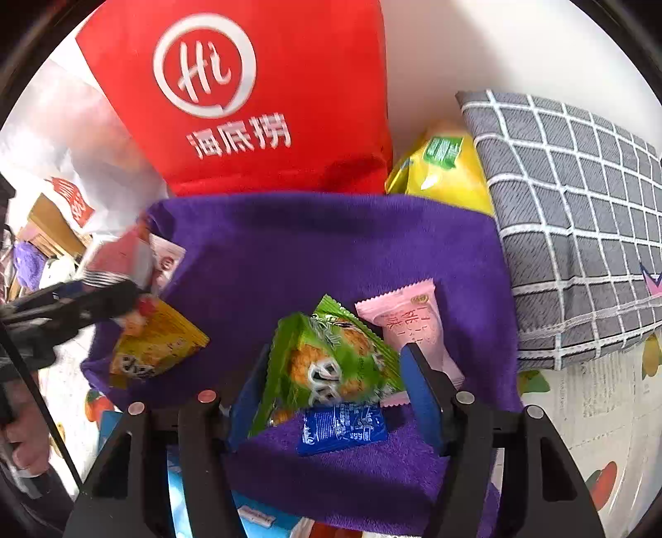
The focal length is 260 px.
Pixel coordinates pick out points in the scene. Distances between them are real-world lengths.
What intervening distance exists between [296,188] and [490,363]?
0.19 metres

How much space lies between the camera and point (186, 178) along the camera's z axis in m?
0.21

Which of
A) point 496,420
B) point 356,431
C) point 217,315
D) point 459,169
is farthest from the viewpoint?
point 217,315

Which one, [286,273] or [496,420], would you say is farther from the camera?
[286,273]

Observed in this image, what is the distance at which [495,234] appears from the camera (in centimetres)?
14.8

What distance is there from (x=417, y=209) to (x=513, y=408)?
144 mm

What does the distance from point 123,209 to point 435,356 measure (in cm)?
34.6

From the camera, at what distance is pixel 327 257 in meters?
0.20

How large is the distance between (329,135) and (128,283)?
15.8cm

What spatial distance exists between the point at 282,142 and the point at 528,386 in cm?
24.4

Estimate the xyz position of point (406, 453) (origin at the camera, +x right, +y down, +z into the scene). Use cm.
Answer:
(4.2, 10.2, 12.3)

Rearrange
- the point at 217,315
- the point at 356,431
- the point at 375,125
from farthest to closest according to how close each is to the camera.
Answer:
the point at 217,315 → the point at 375,125 → the point at 356,431

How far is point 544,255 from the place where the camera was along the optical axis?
12.4 cm

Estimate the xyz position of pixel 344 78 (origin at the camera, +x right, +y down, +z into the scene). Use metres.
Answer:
(0.005, -0.117, 0.113)

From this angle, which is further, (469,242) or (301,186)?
(301,186)

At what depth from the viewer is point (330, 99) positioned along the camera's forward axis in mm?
127

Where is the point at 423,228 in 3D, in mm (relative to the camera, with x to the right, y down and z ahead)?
(62, -38, 172)

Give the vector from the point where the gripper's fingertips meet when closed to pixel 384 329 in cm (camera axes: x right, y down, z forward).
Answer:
(2.8, -0.8, 1.9)

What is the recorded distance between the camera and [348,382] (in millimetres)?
112

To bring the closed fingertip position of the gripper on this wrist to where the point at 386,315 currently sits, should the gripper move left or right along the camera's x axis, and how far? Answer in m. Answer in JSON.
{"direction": "right", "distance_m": 0.029}

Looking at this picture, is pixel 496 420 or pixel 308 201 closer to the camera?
pixel 496 420

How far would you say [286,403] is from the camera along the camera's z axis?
0.11 meters

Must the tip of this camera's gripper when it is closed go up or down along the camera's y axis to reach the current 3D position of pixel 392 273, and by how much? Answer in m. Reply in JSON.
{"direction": "up", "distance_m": 0.042}

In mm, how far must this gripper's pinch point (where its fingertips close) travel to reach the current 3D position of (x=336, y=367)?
18

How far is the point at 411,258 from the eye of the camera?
0.580ft

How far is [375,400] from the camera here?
0.402ft

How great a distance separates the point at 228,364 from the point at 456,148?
244 mm
